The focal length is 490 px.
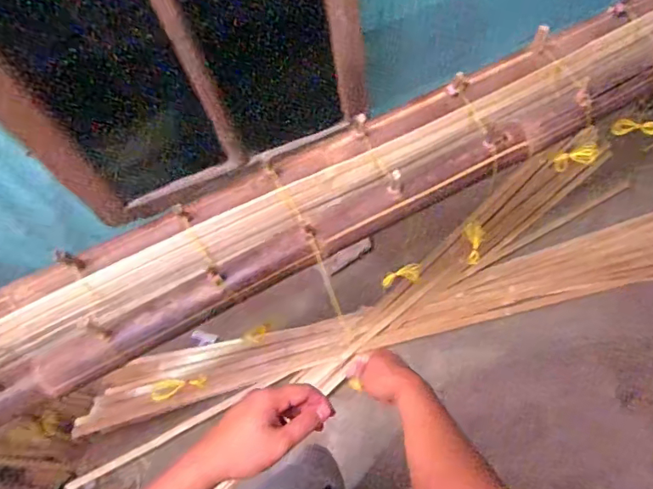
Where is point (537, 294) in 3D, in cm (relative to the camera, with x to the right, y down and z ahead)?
(70.5, 16.5, 153.3)

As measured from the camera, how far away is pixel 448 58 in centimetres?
116.8

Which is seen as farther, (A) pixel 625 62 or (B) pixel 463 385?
(B) pixel 463 385

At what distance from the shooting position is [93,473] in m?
1.379

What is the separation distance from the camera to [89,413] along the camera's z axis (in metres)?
1.489

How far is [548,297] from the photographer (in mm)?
1531

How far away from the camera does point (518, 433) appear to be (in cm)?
151.3

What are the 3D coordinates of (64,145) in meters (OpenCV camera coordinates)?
(-0.479, -0.181, 1.025)

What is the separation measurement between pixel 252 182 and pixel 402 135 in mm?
255

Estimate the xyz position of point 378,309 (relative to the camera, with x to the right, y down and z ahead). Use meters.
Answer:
(0.172, 0.209, 1.545)

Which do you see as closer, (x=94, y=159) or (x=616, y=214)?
(x=94, y=159)

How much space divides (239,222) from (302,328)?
841 millimetres

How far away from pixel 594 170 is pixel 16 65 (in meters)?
1.636

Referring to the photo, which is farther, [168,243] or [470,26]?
[470,26]

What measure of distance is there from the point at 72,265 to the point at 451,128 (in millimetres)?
614

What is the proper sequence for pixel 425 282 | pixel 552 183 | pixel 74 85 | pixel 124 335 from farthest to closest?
pixel 552 183
pixel 425 282
pixel 74 85
pixel 124 335

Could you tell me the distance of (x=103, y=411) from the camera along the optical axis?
4.925 ft

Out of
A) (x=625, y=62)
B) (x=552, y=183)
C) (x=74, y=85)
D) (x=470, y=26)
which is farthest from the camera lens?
(x=552, y=183)

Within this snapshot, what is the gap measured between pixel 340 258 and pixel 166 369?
24.94 inches

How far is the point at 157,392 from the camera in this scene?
153.3 centimetres

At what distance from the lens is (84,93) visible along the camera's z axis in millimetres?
981

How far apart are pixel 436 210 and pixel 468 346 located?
1.525ft

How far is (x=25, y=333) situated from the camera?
770mm
